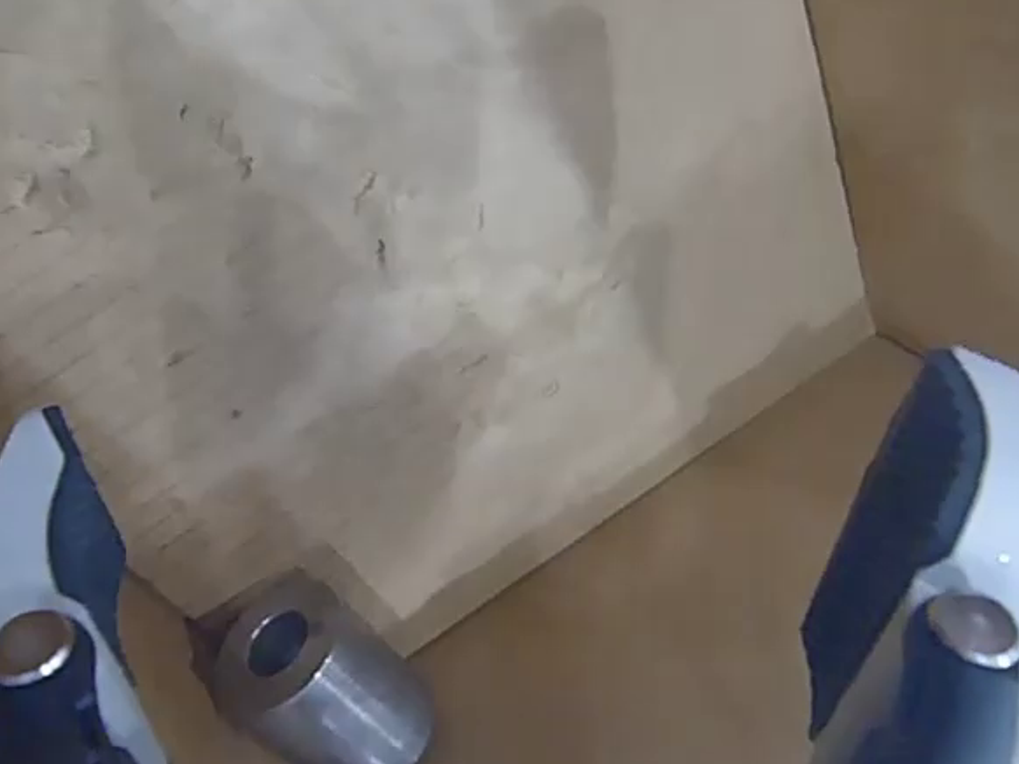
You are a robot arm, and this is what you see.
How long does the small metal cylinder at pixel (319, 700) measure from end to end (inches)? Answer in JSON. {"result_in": 2.6}
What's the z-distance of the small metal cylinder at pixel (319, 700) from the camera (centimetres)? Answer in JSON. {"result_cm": 21.8}
